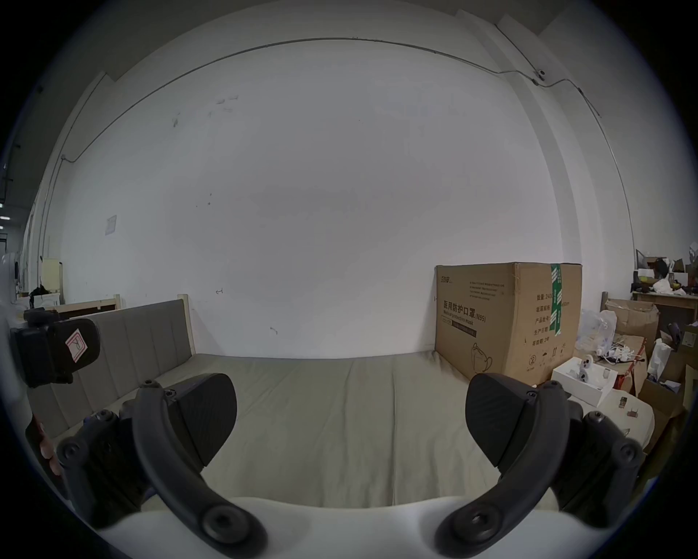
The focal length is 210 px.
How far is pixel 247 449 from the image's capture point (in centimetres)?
39.1

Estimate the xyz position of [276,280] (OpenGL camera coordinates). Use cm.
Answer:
(-39.5, -0.5, -107.7)

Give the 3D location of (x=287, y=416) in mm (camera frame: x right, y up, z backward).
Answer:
(-203, -452, -566)

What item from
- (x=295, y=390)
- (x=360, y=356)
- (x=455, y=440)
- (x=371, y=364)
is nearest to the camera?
(x=455, y=440)

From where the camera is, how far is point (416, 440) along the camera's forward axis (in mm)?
439

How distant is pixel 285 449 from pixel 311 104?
5.730 feet

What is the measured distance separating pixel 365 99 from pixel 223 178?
108.1 centimetres

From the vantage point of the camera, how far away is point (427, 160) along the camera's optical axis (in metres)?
1.084

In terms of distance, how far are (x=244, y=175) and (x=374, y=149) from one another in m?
0.801

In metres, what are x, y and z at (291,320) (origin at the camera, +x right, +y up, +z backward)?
(-0.316, -0.222, -1.086)

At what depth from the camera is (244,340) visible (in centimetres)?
107.6

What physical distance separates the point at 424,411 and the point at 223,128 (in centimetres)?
193.7

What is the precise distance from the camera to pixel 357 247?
3.585ft

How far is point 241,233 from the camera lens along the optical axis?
1058 millimetres

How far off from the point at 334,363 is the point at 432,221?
3.136 ft

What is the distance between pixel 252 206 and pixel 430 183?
1.057m

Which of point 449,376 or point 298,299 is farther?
point 298,299

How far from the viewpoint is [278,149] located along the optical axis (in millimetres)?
1050

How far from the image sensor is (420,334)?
3.688 ft

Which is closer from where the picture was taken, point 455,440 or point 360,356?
point 455,440

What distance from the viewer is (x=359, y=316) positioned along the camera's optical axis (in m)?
1.104

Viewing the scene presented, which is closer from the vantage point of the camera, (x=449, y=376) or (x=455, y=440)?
(x=455, y=440)

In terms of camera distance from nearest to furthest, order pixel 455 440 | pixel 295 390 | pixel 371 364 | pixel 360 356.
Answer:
pixel 455 440
pixel 295 390
pixel 371 364
pixel 360 356
